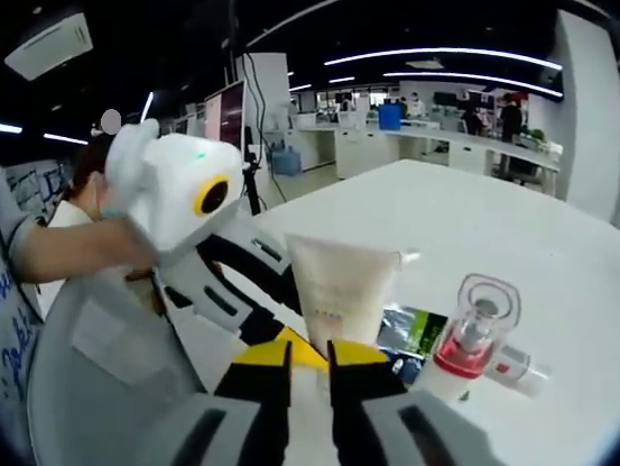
**Question:** How much more depth does the spot at column 213, row 100 have than the spot at column 486, row 224 (centimeters)?
**Answer:** by 19.5cm

**Question:** What's the depth of the spot at column 486, row 252 in this frame (centimeters)?
**Answer:** I'd say 37.1cm.

**Question:** distance from camera to the spot at column 139, row 336 (centimeters)?
**Answer:** Maybe 25.0cm.

**Question:** Judging by depth only, is the spot at column 148, row 167 nearer to the viewer than the spot at column 506, row 161? Write 1 for yes and 0 for no.
**Answer:** 1

**Question:** Straight-line distance, the spot at column 358, row 165 to the spot at column 148, row 167 (centimeters)?
**Answer:** roughly 293.7cm

